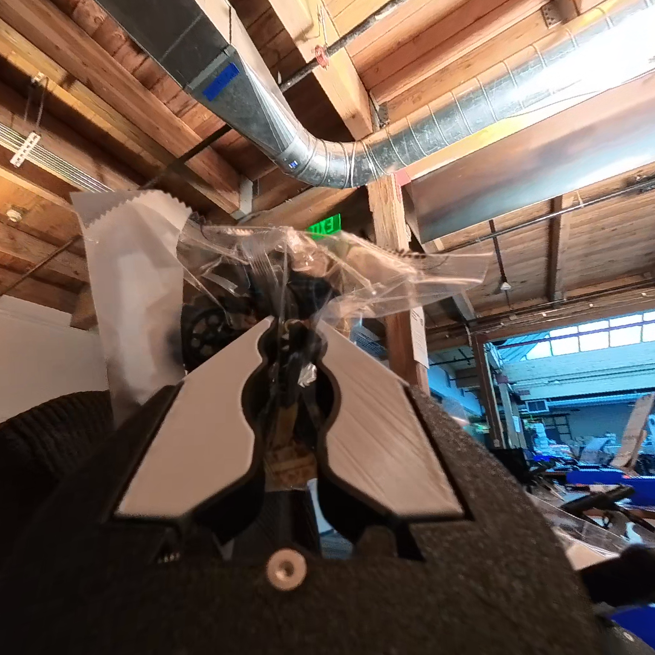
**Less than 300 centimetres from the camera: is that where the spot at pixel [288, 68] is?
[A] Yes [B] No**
A

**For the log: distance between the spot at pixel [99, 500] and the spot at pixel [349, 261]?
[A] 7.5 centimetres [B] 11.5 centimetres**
B

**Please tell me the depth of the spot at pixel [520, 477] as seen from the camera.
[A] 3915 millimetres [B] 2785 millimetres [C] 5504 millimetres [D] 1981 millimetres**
A

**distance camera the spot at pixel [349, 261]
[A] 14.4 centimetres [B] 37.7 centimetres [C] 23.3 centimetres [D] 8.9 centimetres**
A

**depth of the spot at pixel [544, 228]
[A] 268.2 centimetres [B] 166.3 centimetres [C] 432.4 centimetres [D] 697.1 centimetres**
C

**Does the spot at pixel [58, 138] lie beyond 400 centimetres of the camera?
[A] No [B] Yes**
A

